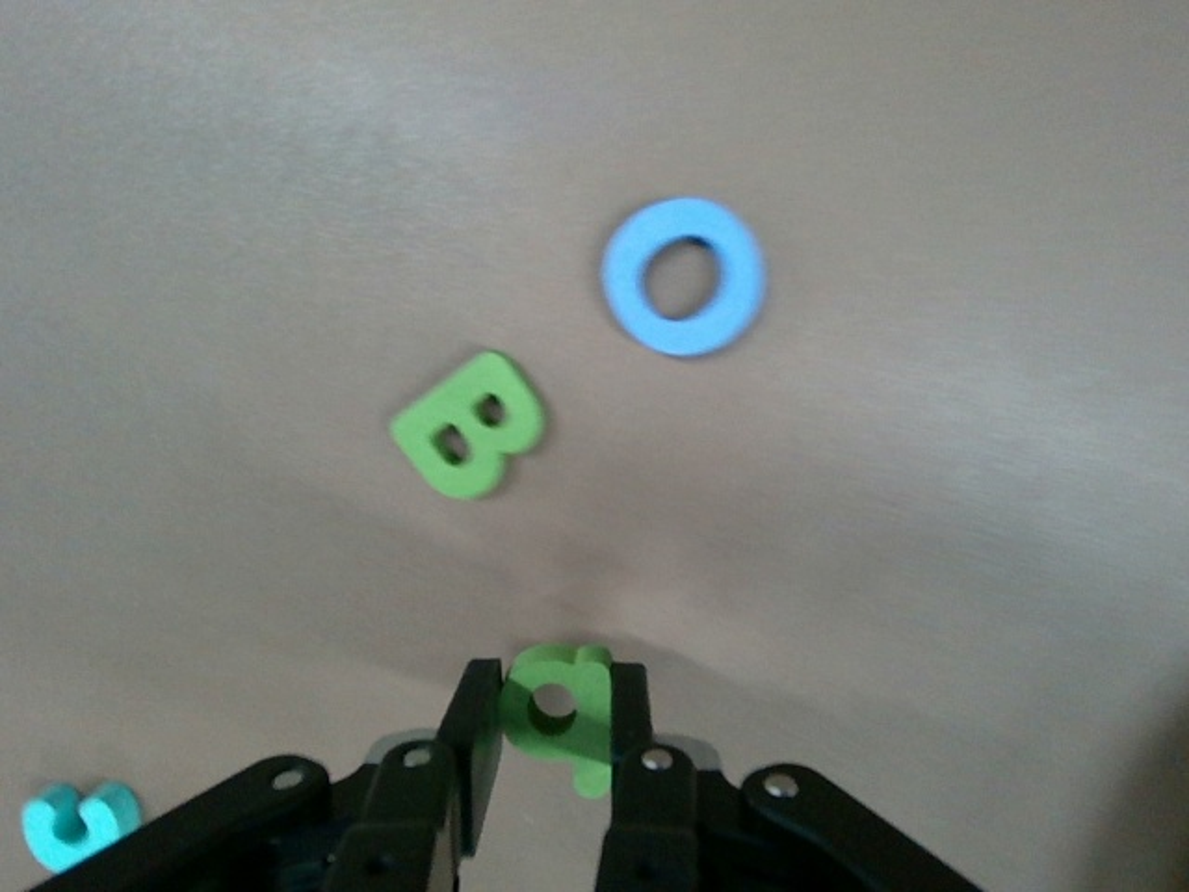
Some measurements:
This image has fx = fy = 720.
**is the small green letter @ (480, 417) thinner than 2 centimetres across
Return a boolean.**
false

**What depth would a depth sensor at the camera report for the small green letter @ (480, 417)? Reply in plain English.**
The small green letter @ (480, 417) sits 16.3 centimetres from the camera.

